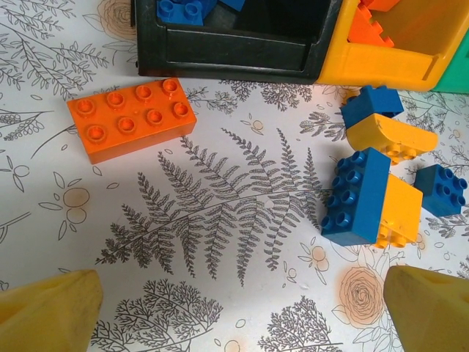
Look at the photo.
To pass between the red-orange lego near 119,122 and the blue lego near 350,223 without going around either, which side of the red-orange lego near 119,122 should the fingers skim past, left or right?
Right
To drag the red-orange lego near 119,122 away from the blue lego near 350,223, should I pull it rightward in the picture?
No
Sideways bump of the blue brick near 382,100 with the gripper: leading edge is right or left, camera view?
Right
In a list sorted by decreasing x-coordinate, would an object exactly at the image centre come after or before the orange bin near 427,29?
After
